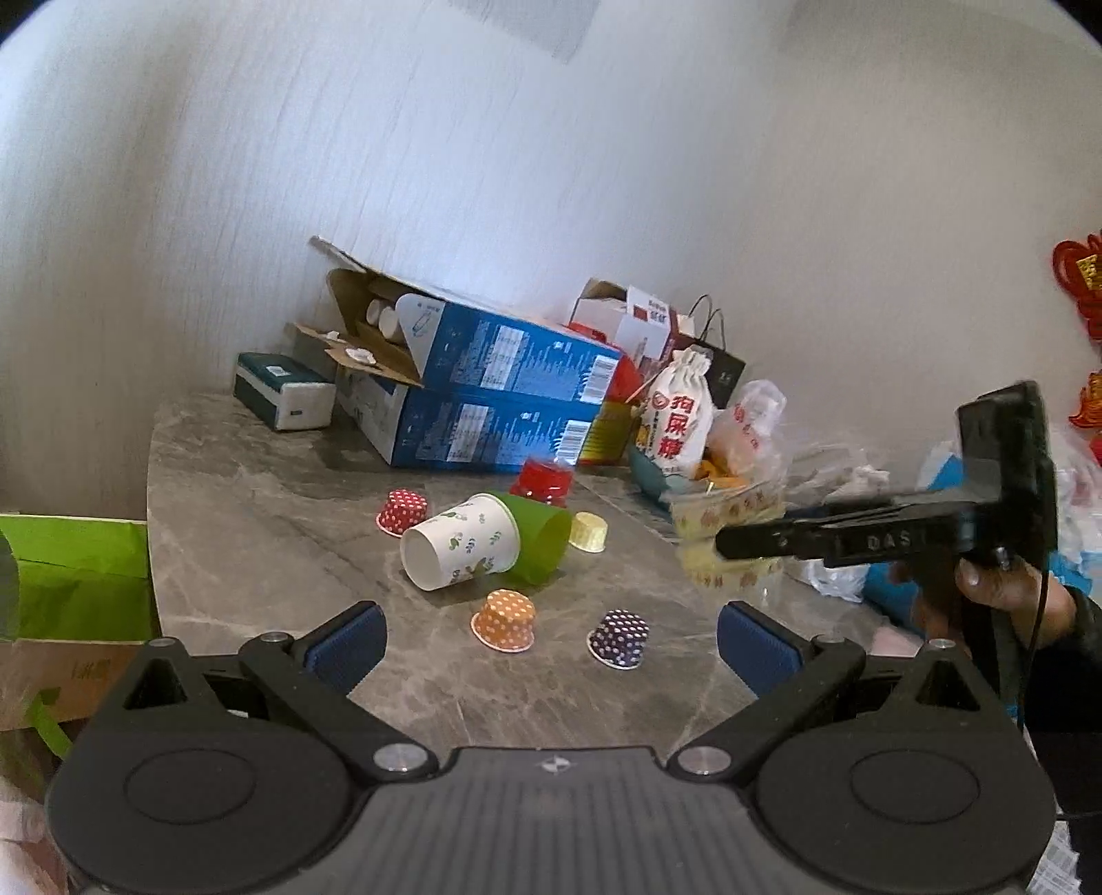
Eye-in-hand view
**Question:** How wide does the hand have to open to take the white bag seen at x=679, y=412 (centimetres)?
**Answer:** approx. 10.1 centimeters

**Question:** What is the true 3D distance from the white bag seen at x=679, y=412 to the green cup seen at x=545, y=527 (centimetres)?
**Answer:** approx. 36.6 centimeters

**Question:** Can you tell how far the white bag seen at x=679, y=412 is from the camera (centimetres)?
**Answer:** approx. 71.3 centimeters

